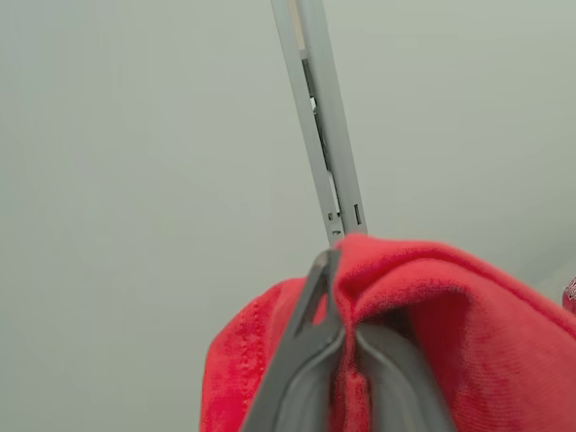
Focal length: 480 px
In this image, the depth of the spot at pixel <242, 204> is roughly 0.68 m.
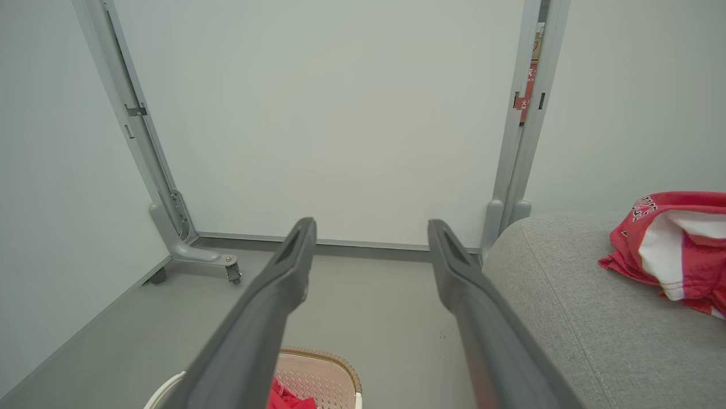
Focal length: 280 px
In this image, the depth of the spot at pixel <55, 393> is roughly 0.57 m.
